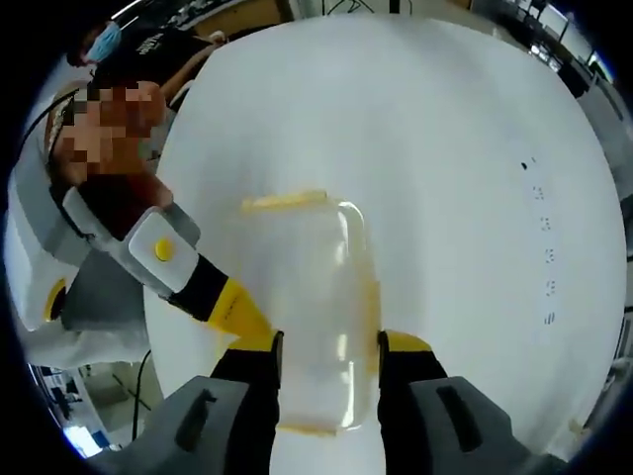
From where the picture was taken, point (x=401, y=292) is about 18.6 cm away.
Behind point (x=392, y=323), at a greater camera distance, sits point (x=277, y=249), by 3.1 cm.
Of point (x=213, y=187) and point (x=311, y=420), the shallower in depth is point (x=311, y=420).
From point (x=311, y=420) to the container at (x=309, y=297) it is 15.4 cm.
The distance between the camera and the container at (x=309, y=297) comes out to 20.0 cm.
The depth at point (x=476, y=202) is 18.3 cm.
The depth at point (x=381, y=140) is 21.2 cm.
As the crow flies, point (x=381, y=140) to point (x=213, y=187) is 21.7 cm.
